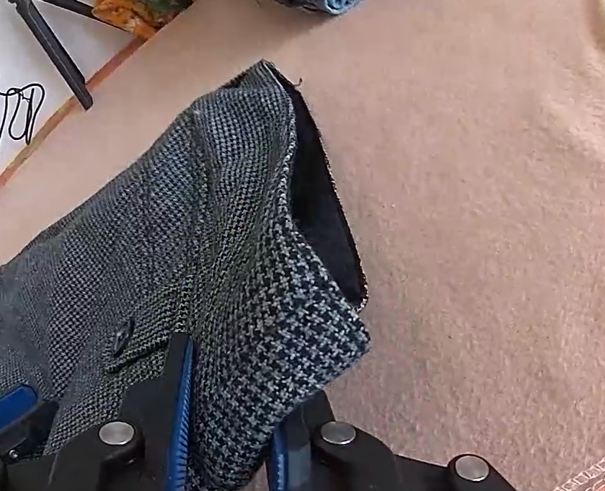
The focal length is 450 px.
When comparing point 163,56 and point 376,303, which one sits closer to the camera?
point 376,303

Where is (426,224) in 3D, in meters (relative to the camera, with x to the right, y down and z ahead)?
(0.045, -0.007, 0.158)

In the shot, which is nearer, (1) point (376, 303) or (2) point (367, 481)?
(2) point (367, 481)

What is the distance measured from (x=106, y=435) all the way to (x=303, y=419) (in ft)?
0.130

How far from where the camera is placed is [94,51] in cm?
49.4

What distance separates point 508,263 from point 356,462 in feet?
0.295

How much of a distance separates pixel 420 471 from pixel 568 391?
0.199 feet

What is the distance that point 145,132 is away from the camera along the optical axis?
0.318 meters

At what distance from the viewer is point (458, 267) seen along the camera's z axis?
0.144 m

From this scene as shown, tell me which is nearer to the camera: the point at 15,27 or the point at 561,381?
the point at 561,381

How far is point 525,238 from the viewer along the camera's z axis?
13.6cm

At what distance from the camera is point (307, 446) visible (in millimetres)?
80

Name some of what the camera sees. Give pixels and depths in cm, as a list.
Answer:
- fuzzy pale-pink blanket [541,154]: 14.6 cm

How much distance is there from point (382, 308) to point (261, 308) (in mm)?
66

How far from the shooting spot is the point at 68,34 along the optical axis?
1.522 ft

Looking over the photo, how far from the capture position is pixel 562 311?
11.9 centimetres

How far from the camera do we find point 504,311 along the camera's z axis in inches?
5.06

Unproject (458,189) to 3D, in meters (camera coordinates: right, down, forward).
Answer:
(0.058, -0.020, 0.158)
